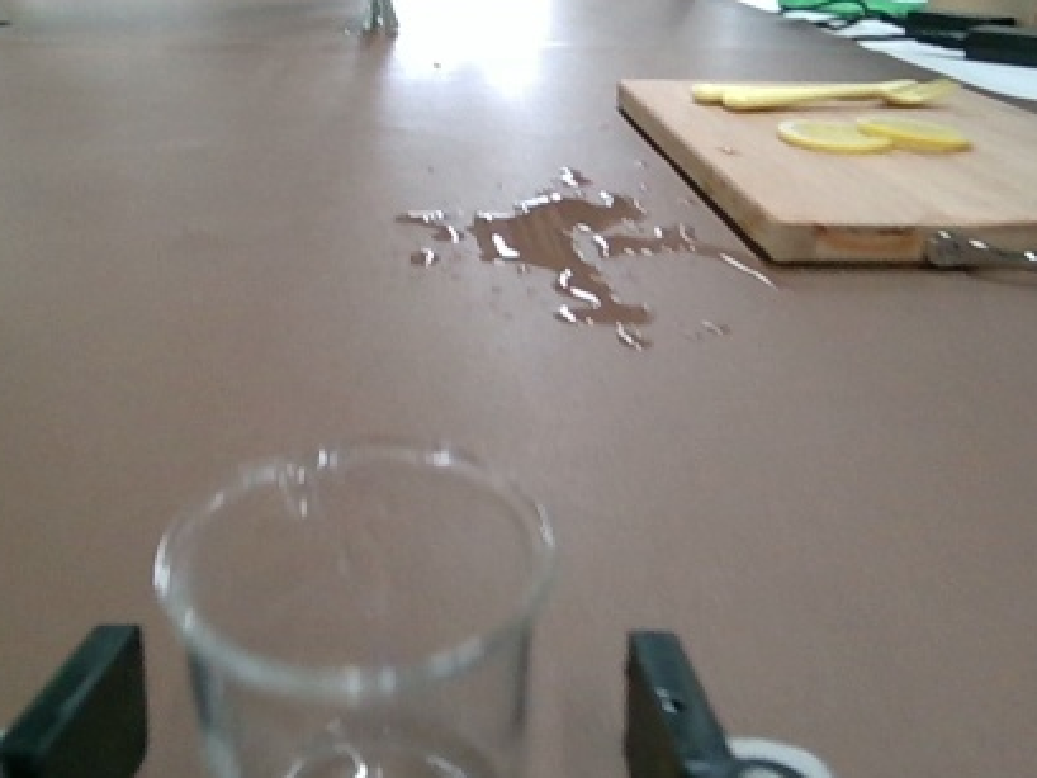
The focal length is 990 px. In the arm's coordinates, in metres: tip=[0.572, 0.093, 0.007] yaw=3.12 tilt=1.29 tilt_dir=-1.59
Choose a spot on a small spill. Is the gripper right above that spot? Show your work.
Small spill: pixel (548, 231)
Going straight down, the gripper lands at: (393, 680)
Gap right in the image ≈ 0.053 m
Gap up in the image ≈ 0.277 m
Image right, in the arm's axes = (cos(yaw), sin(yaw)) = (cos(3.12), sin(3.12)) = (-1.000, 0.022)
Image up, in the arm's axes = (-sin(yaw), cos(yaw)) = (-0.022, -1.000)
Move = gap right · image right + gap up · image up = 0.053 · (-1.000, 0.022) + 0.277 · (-0.022, -1.000) = (-0.059, -0.276) m
New position = tip + move = (0.572, 0.093) + (-0.059, -0.276) = (0.513, -0.183) m
Distance to move = √((-0.059)² + (-0.276)²) = 0.282 m
Lined up (within 0.02 m)? 0.282 ≥ 0.02, so no
